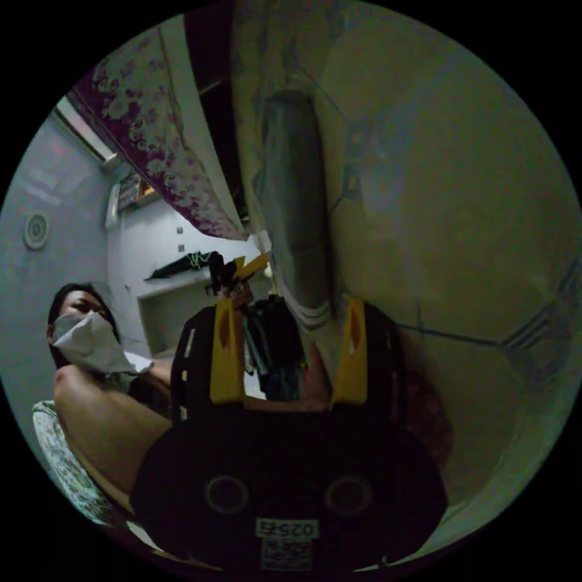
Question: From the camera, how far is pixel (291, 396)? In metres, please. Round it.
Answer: 0.78 m

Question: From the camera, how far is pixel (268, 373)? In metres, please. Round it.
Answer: 0.80 m

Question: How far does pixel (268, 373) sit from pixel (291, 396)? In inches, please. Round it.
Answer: 7 in

